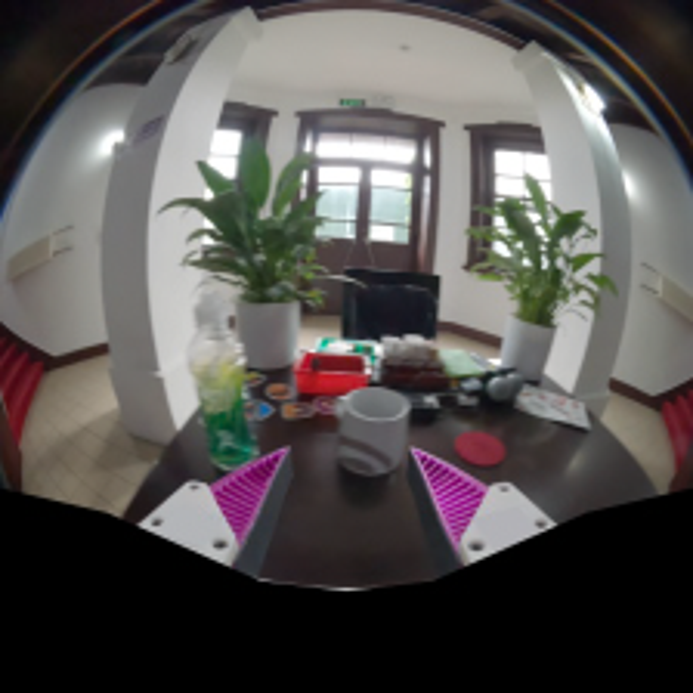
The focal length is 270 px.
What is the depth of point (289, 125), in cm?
265.2
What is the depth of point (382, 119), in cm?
262.2
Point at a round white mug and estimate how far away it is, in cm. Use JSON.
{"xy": [375, 428], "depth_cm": 27.3}
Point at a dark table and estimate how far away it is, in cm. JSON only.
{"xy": [341, 527], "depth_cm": 22.6}
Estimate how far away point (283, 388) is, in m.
0.482
